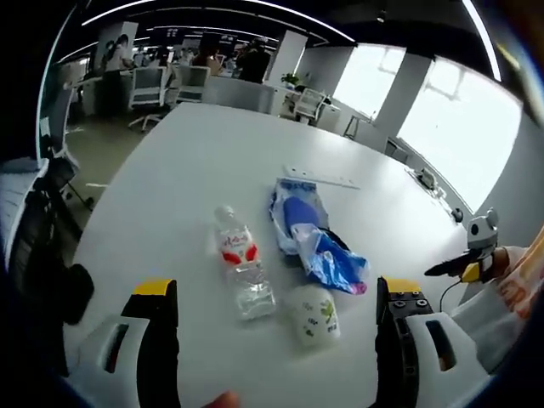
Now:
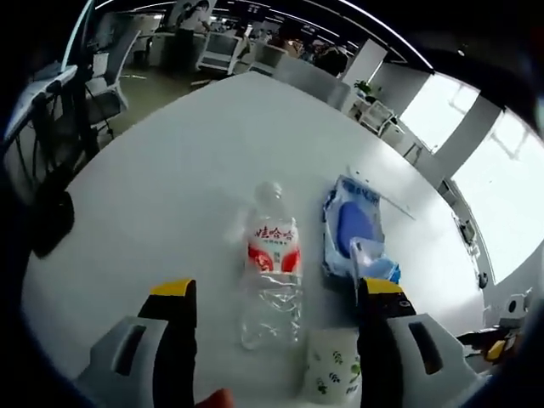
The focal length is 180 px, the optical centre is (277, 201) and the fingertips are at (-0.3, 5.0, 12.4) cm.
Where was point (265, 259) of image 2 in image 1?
[234, 257]
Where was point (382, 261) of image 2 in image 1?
[313, 234]
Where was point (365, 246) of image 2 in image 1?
[301, 228]
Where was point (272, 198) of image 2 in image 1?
[227, 217]
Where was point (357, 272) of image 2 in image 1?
[299, 247]
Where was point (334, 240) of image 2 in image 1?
[284, 231]
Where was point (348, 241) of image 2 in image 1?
[292, 229]
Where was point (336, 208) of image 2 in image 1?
[280, 206]
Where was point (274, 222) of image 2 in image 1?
[232, 232]
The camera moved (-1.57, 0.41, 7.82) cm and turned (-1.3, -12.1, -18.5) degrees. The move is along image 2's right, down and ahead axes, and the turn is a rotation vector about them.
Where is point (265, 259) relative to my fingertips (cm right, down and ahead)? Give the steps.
Match in image 1: (234, 257)
Lens distortion: small
Without the rotation = (234, 257) rotated by (1.3, 12.1, 18.5) degrees = (258, 241)
Shift in y = 241 - 259 = -18 px
Pixels from centre = 241 - 201 = 40 px
Depth = (focal length * move down - pixels from centre * move ahead) / shift = (180 * 0.41 - 40 * 7.82) / (-18) = (73.8 - 312.8) / (-18) = -239 / (-18) = 13.3 cm
Right of the camera = (x - centre x) * depth / focal length = (265 - 277) * 13.3 / 180 = -0.9 cm
Down from the camera = (y - centre y) * depth / focal length = (259 - 201) * 13.3 / 180 = 4.3 cm
From the fingertips = (right, down, depth) - fingertips = (-0.9, 4.3, 13.3) - (-0.3, 5.0, 12.4) = (-0.6, -0.7, 0.9) cm
Between the fingers? maybe
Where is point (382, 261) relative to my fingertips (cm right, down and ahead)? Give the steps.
Match in image 1: (313, 234)
Lens distortion: too large to triangulate
Estimated depth: about 13.1 cm
Right of the camera: about 9.1 cm
Down from the camera: about 5.2 cm
From the fingertips = (right, down, depth) - fingertips = (9.1, 5.2, 13.1) - (-0.3, 5.0, 12.4) = (9.4, 0.2, 0.7) cm
Between the fingers? no
